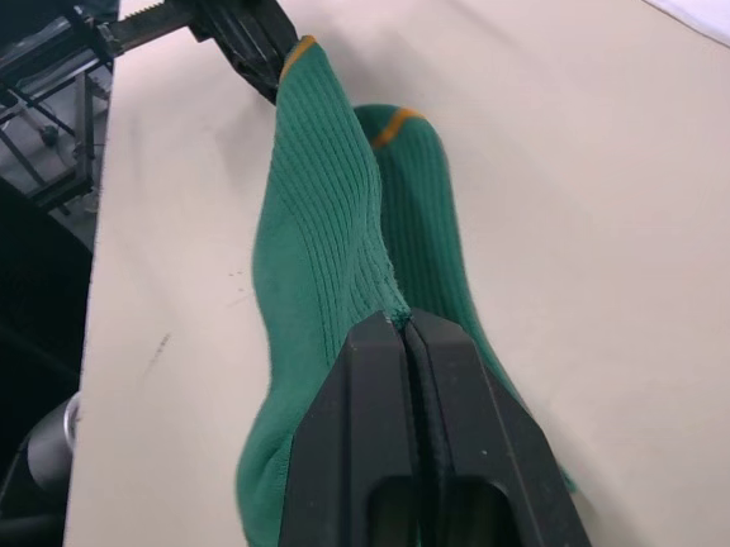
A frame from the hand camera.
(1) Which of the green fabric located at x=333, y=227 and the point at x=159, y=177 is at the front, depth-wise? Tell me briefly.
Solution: The closer one is the green fabric located at x=333, y=227.
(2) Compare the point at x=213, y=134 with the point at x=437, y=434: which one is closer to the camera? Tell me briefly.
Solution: the point at x=437, y=434
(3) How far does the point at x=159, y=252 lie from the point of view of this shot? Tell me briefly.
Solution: The depth is 0.252 metres.
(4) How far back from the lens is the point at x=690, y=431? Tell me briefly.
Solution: The point at x=690, y=431 sits about 0.136 metres away.
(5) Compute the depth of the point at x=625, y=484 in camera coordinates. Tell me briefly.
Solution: Approximately 0.133 metres.
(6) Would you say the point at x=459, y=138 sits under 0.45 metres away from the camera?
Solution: yes
